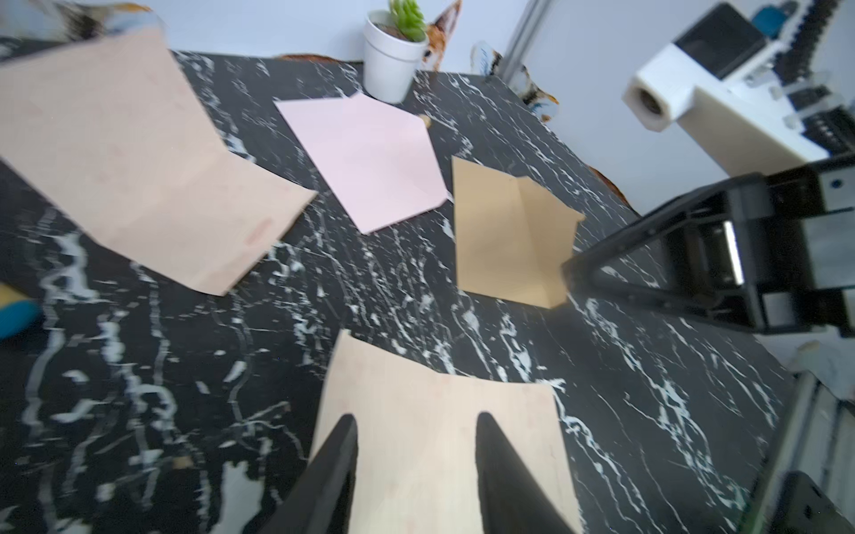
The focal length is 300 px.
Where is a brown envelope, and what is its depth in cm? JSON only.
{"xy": [515, 225], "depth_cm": 39.7}
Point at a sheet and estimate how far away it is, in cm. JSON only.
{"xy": [366, 141], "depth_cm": 39.3}
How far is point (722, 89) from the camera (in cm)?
14.1
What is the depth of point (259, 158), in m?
0.325
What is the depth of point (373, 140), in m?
0.396
